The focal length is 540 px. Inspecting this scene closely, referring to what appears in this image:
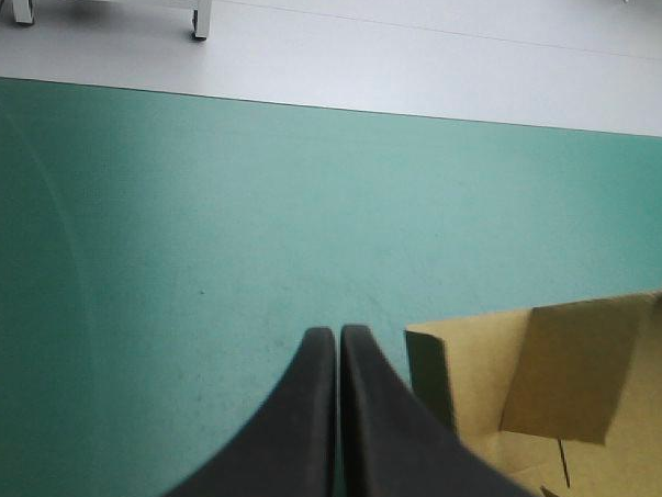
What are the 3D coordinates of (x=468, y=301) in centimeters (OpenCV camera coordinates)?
(12.6, 4.8, 50.0)

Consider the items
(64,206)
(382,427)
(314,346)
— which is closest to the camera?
(382,427)

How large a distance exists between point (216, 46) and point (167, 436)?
1.535 m

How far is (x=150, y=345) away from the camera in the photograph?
40.0cm

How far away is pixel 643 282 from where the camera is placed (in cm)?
57.7

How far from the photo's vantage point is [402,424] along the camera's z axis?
8.0 cm

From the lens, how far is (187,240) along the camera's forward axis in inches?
18.30

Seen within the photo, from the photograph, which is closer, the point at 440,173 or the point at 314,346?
the point at 314,346

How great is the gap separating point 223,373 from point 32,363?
0.126m

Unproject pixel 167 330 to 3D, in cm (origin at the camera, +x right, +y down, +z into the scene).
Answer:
(-12.2, 6.1, 41.0)

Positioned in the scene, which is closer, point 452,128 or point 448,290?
point 448,290

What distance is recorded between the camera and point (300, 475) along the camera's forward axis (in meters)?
0.066

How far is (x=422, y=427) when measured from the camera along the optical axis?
0.079 metres

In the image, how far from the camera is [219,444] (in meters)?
0.370

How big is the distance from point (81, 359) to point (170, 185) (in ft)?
0.585

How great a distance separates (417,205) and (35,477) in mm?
395

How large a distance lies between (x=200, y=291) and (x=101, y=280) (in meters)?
0.074

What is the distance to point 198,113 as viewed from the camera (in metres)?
0.568

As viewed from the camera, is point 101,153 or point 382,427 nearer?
point 382,427

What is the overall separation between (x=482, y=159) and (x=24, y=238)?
18.85 inches

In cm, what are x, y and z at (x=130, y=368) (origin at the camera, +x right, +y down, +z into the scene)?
(-14.0, 8.3, 38.7)

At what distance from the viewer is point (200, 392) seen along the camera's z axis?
0.388 metres

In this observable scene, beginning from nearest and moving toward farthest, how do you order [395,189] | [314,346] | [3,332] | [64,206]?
[314,346]
[3,332]
[64,206]
[395,189]
